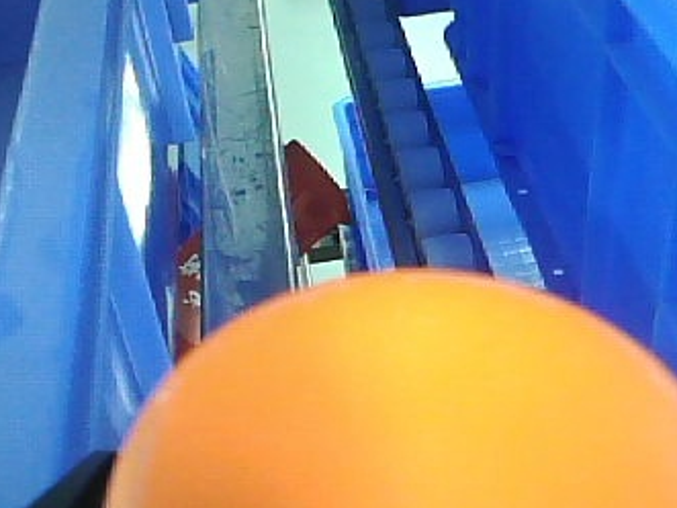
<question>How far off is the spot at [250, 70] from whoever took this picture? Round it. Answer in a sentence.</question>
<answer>From where the picture was taken, the spot at [250, 70] is about 51 centimeters away.</answer>
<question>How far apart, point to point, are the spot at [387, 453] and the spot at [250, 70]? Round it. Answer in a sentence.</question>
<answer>The Euclidean distance from the spot at [387, 453] to the spot at [250, 70] measures 45 centimeters.</answer>
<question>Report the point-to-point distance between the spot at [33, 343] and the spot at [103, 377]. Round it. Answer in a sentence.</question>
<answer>Measured point to point, the spot at [33, 343] and the spot at [103, 377] are 2 centimeters apart.</answer>
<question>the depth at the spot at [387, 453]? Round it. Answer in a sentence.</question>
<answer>The distance from the camera to the spot at [387, 453] is 8 centimeters.</answer>
